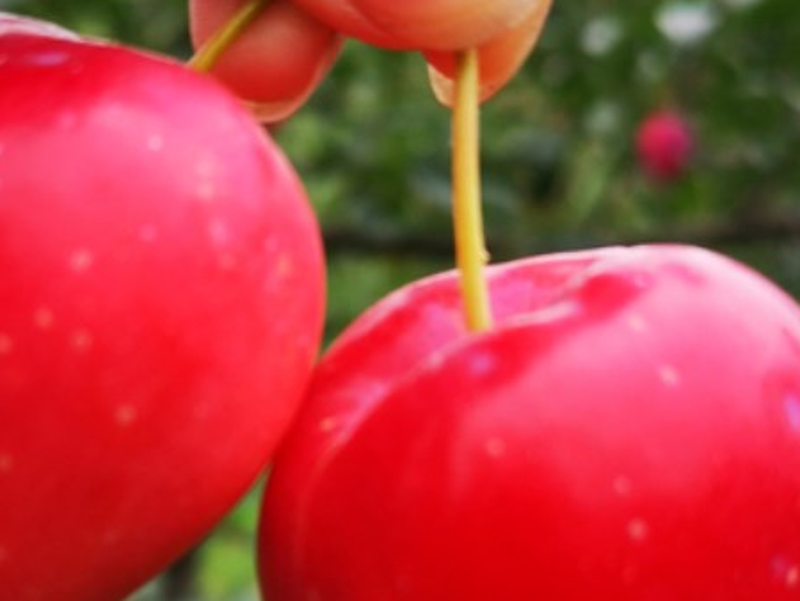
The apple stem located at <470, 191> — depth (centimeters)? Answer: roughly 16.3 cm
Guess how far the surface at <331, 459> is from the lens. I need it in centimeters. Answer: roughly 16.9 cm
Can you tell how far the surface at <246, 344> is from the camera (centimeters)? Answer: roughly 16.7 cm
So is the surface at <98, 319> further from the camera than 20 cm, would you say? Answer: no
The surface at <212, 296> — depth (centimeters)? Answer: roughly 16.4 cm
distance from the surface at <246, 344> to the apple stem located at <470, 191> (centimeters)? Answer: roughly 1.9 cm
